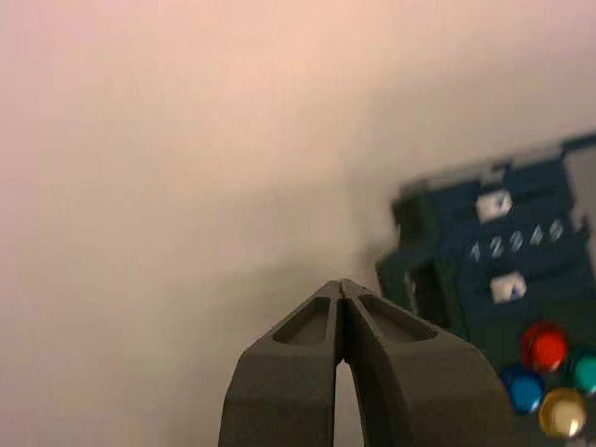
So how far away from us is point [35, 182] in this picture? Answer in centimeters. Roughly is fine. approx. 36 cm
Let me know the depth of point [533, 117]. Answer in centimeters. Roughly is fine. approx. 36 cm
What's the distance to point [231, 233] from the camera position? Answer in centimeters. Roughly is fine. approx. 35 cm
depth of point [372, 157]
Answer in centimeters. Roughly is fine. approx. 36 cm
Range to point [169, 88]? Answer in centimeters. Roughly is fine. approx. 37 cm
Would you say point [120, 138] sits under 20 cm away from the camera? no
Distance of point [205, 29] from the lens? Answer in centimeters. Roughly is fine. approx. 37 cm
